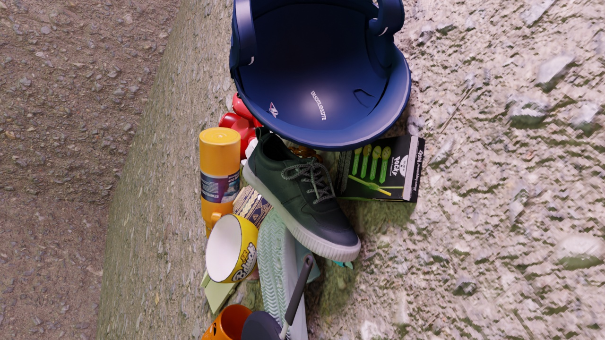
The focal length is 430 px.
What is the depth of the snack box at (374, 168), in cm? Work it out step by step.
Edge pixels: (337, 168), (421, 168)
Real size parallel to the image plane ≈ 11.5 cm
Size in the image = 421 - 337 = 84 px
Distance = focal length × real size / size in the image = 430 × 11.5 / 84 = 58.9 cm
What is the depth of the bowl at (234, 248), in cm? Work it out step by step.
Edge pixels: (230, 213), (230, 283)
Real size parallel to the image plane ≈ 12.1 cm
Size in the image = 283 - 213 = 70 px
Distance = focal length × real size / size in the image = 430 × 12.1 / 70 = 74.3 cm
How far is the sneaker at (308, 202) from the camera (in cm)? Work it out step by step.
Edge pixels: (255, 133), (359, 254)
Real size parallel to the image plane ≈ 22.6 cm
Size in the image = √((359 - 255)² + (254 - 133)²) = 160 px
Distance = focal length × real size / size in the image = 430 × 22.6 / 160 = 60.7 cm
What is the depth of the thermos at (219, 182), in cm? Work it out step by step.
Edge pixels: (209, 128), (208, 236)
Real size parallel to the image plane ≈ 21.1 cm
Size in the image = √((209 - 208)² + (236 - 128)²) = 108 px
Distance = focal length × real size / size in the image = 430 × 21.1 / 108 = 84.0 cm
